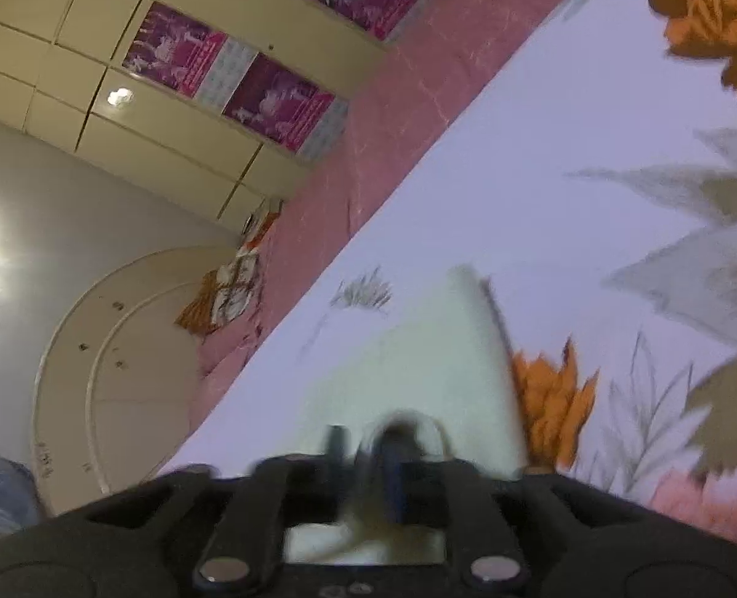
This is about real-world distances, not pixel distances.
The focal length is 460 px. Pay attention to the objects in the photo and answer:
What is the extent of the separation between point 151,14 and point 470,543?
8.269 feet

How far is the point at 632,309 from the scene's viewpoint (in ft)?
0.37

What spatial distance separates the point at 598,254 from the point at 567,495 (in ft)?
0.27

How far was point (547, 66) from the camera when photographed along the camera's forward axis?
19.1 cm

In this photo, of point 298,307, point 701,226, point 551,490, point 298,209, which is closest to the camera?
point 551,490

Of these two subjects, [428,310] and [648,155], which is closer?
[648,155]

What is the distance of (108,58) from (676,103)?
8.504 feet

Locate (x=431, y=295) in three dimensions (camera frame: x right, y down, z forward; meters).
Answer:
(0.025, -0.001, 0.182)

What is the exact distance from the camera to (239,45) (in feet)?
6.48

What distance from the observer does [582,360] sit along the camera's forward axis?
12.0 centimetres

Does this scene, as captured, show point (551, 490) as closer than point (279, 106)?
Yes

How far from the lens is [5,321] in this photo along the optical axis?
137.0 centimetres

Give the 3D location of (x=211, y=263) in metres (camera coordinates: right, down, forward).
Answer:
(-0.801, -0.189, 2.243)

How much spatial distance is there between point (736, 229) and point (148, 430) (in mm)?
1691

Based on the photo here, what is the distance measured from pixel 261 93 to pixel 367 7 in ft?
2.30

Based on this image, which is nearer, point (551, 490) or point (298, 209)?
point (551, 490)

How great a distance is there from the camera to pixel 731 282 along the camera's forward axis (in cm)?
8.7

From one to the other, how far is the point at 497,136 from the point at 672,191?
10.7cm

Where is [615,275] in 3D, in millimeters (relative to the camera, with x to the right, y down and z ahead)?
(73, -8, 121)

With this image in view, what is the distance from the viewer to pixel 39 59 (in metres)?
1.77

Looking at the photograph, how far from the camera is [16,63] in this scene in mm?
1738

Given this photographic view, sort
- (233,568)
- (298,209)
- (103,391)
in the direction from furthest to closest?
(298,209), (103,391), (233,568)

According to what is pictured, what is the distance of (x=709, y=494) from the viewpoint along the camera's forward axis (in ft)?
0.24
